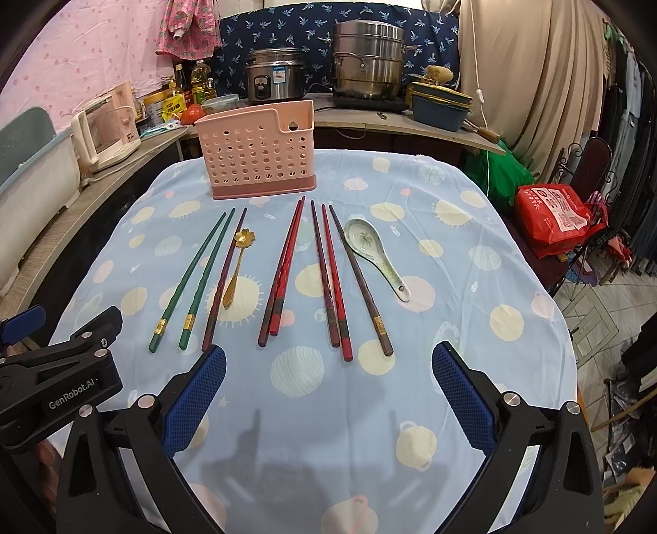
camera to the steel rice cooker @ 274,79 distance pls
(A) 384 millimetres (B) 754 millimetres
B

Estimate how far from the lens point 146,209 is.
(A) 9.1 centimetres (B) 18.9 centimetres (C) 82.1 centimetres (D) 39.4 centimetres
D

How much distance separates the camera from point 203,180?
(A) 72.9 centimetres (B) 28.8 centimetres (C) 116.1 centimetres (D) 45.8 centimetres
D

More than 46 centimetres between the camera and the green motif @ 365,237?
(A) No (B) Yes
A

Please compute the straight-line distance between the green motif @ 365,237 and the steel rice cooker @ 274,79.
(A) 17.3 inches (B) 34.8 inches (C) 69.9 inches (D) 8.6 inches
B

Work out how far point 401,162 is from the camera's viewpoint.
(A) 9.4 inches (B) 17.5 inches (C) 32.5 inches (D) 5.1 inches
B

